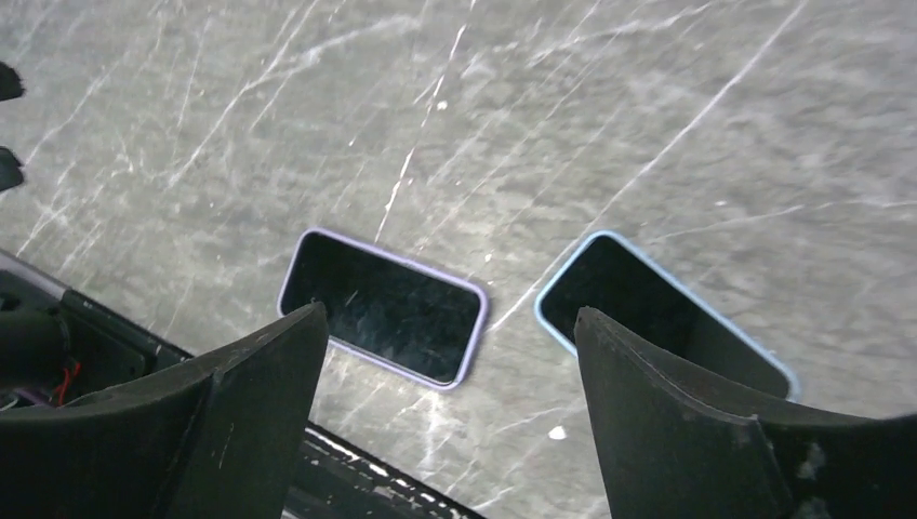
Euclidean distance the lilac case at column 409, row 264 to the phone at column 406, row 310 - 33 mm
